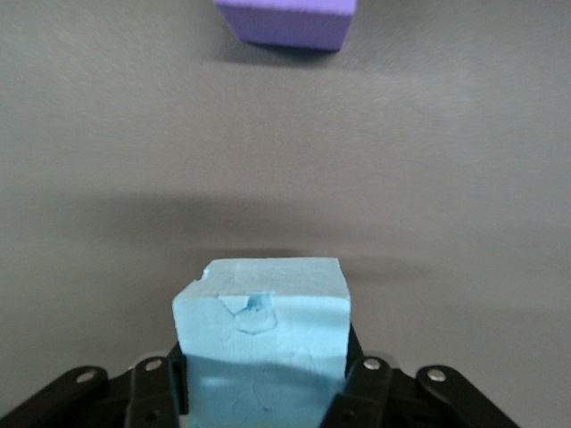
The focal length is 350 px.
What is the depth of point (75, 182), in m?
0.226
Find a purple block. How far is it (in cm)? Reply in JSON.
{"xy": [316, 24], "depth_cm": 16.5}
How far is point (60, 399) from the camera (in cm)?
9.9
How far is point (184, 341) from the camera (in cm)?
12.3
